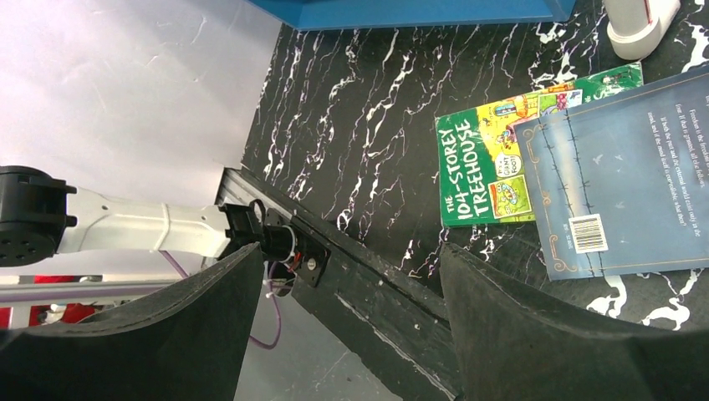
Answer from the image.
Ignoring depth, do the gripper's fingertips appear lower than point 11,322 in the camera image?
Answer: no
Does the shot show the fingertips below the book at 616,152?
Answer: yes
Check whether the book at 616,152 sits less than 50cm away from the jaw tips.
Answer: yes
